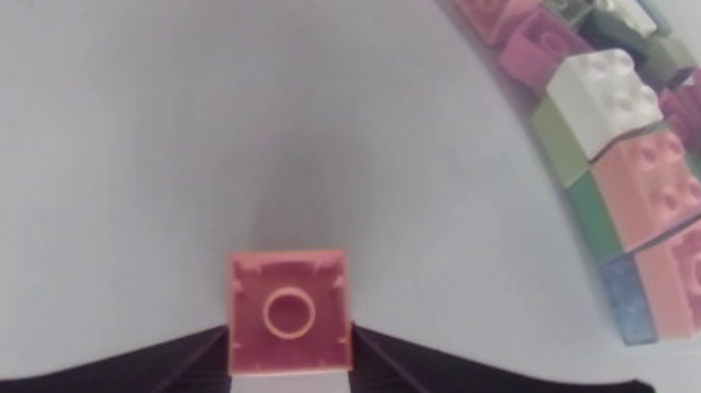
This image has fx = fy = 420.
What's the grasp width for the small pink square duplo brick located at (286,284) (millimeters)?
~29 mm
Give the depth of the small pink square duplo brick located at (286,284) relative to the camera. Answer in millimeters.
~104 mm
